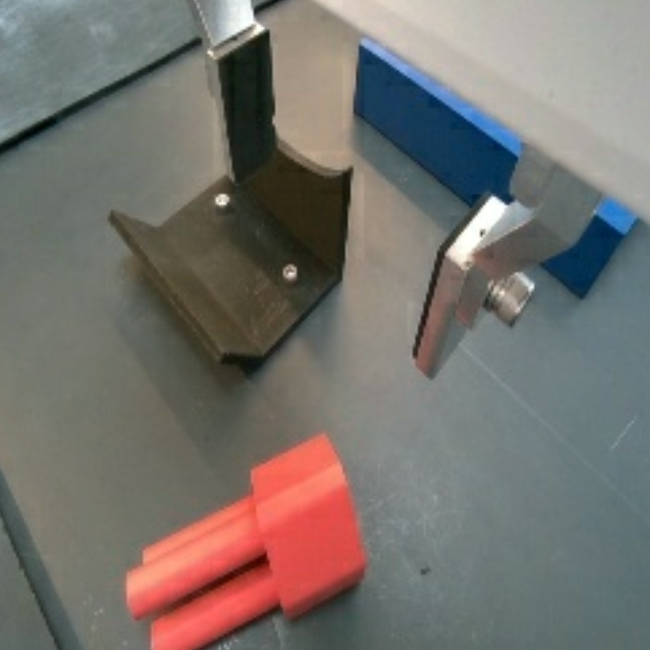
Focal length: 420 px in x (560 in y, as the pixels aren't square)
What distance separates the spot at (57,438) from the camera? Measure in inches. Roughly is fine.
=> 10
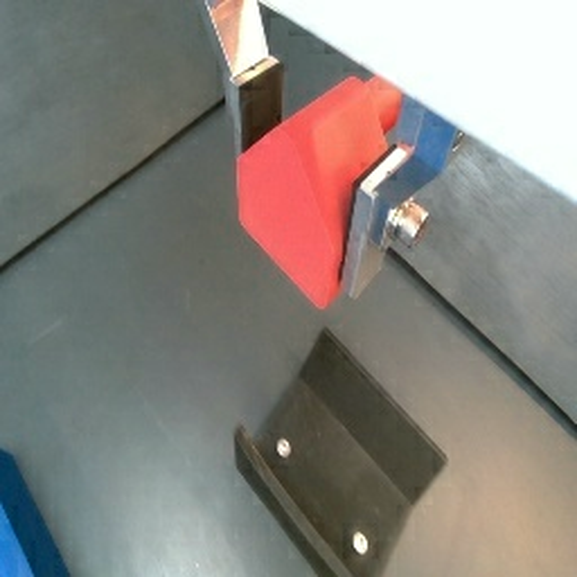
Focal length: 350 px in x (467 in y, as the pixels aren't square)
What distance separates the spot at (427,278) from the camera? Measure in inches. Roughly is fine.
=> 14
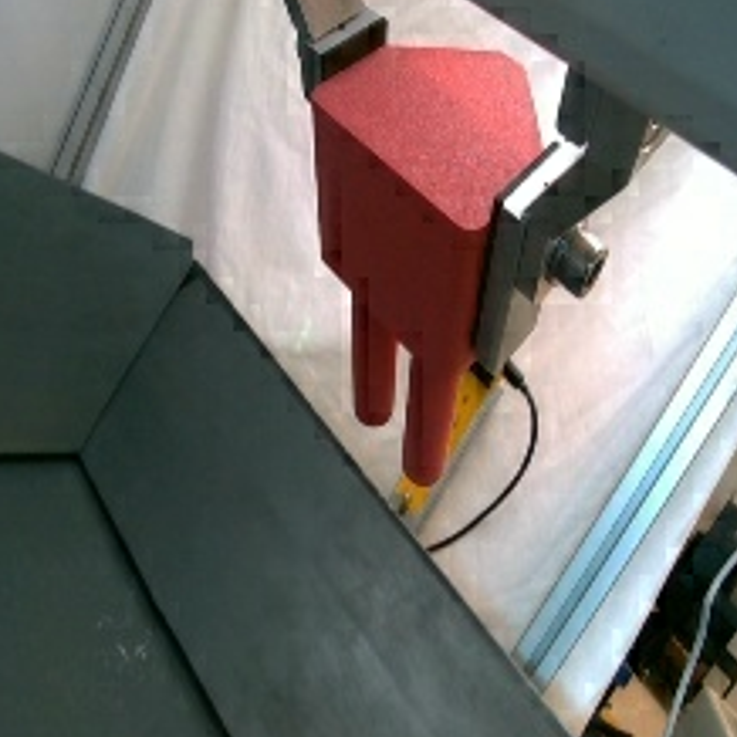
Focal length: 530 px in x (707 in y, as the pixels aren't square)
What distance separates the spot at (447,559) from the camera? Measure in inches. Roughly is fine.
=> 23
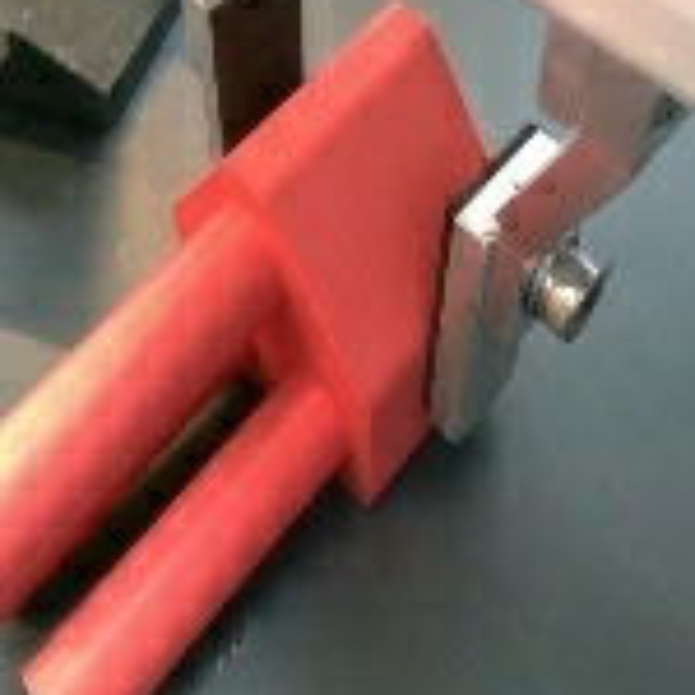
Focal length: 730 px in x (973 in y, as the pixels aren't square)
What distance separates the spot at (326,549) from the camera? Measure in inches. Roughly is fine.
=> 5
